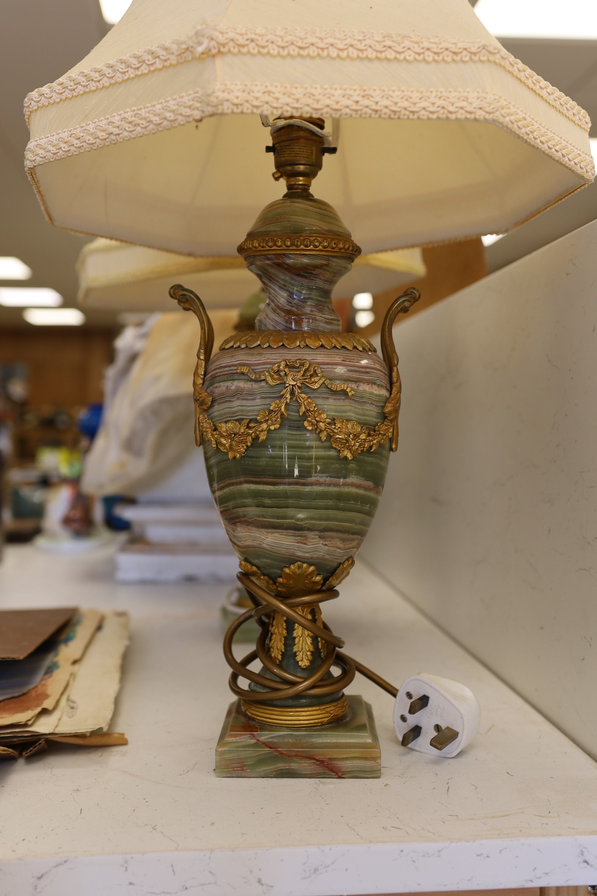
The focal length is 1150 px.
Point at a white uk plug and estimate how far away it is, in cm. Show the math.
Location: (435, 715)
Opposite edges: (396, 699), (476, 731)
Size in pixels = sqrt((476 - 396)^2 + (731 - 699)^2) = 86 px
True size: about 5.3 cm
Distance = focal length * true size / size in pixels = 1150 * 5.3 / 86 = 70.9 cm
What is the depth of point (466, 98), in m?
0.57
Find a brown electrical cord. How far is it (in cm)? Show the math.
Location: (276, 669)
Opposite edges: (232, 623), (394, 696)
Size in pixels = sqrt((394 - 232)^2 + (696 - 623)^2) = 178 px
True size: about 10.8 cm
Distance = focal length * true size / size in pixels = 1150 * 10.8 / 178 = 69.8 cm
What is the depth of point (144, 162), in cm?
82.0
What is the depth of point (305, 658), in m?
0.71
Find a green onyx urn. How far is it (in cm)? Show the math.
Location: (295, 445)
Opposite edges: (291, 727), (300, 123)
Size in pixels = sqrt((300 - 291)^2 + (727 - 123)^2) = 604 px
True size: about 35.7 cm
Distance = focal length * true size / size in pixels = 1150 * 35.7 / 604 = 68.0 cm
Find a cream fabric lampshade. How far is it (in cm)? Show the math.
Location: (209, 277)
Opposite edges: (80, 277), (423, 271)
Size in pixels = sqrt((423 - 80)^2 + (277 - 271)^2) = 343 px
True size: about 32.1 cm
Distance = focal length * true size / size in pixels = 1150 * 32.1 / 343 = 107.6 cm
